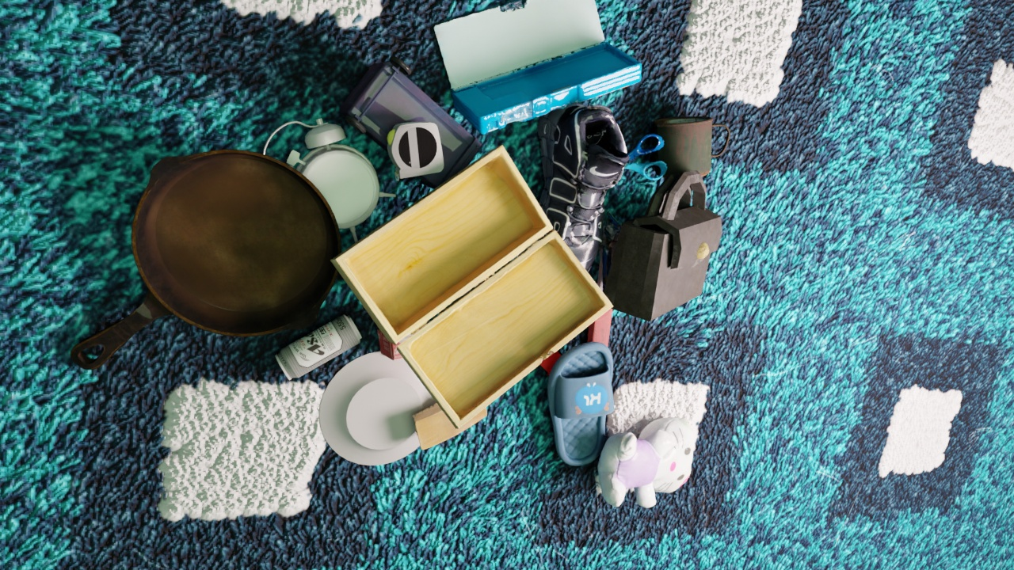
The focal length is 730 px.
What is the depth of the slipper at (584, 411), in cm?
110.1
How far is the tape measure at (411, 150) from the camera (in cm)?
86.4
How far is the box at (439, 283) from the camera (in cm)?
88.2
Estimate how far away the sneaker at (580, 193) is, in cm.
97.3
